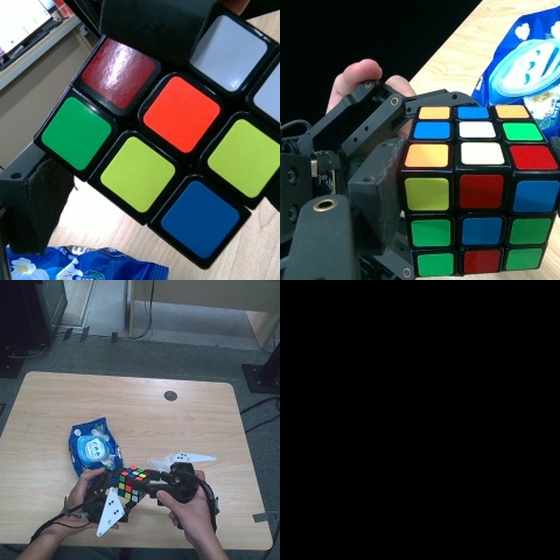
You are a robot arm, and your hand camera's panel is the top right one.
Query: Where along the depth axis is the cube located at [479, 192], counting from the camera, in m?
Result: 0.079 meters
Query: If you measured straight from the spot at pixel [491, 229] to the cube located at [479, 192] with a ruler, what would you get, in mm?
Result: 17 millimeters
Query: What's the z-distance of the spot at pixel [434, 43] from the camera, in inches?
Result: 41.7 inches
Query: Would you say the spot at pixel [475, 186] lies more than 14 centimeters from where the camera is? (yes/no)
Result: no
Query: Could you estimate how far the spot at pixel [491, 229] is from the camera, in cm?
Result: 8.6 centimeters
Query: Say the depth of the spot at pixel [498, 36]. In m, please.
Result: 0.416 meters
